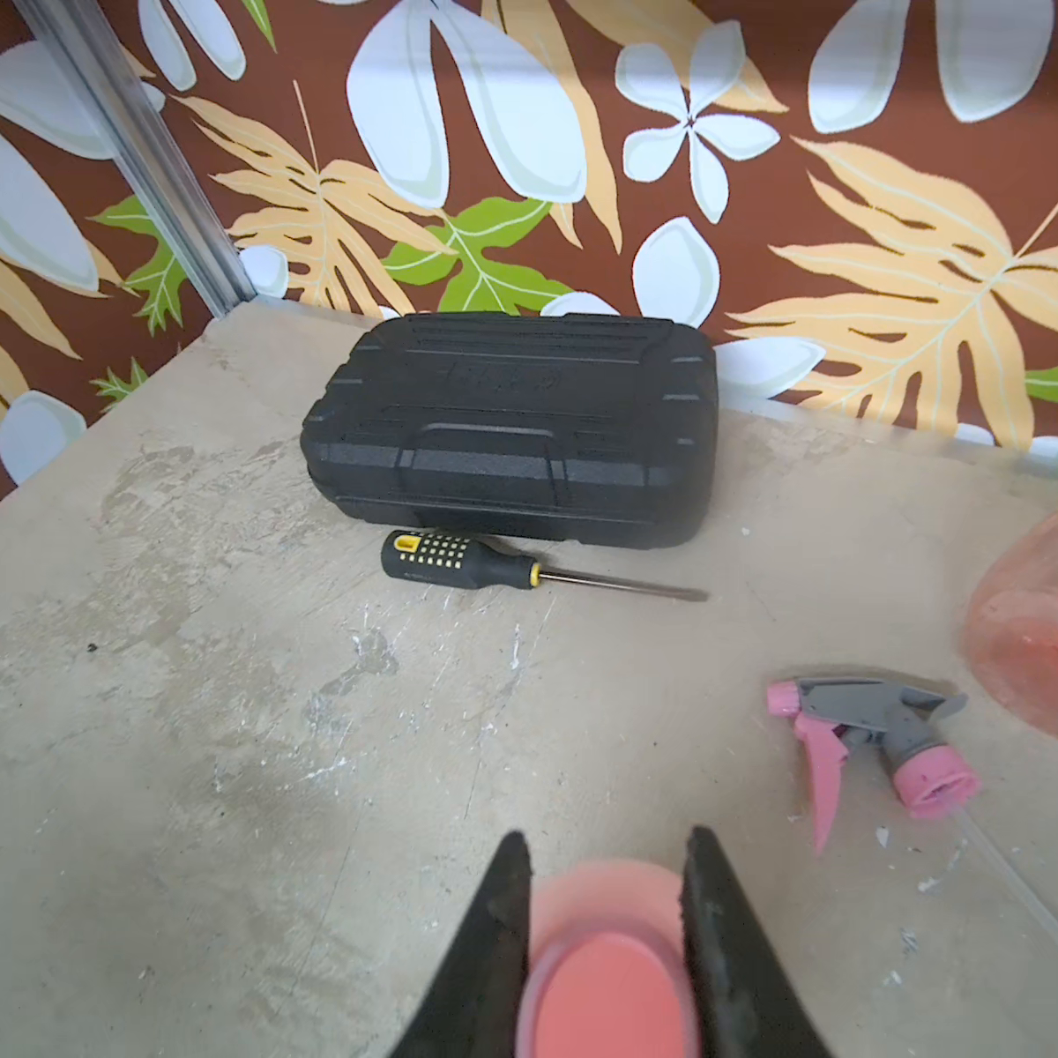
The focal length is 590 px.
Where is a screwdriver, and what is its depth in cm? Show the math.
Position in the image: (449, 560)
Opposite edges: (382, 550), (707, 596)
Span in the image = √((707 - 382)² + (596 - 550)²) = 328 px
Real span ≈ 19.0 cm
Distance = focal length · real span / span in the image = 590 · 19.0 / 328 = 34.2 cm
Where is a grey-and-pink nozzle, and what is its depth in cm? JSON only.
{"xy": [854, 711], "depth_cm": 27.9}
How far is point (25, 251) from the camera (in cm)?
47.2
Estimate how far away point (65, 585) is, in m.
0.390
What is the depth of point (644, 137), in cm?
36.4
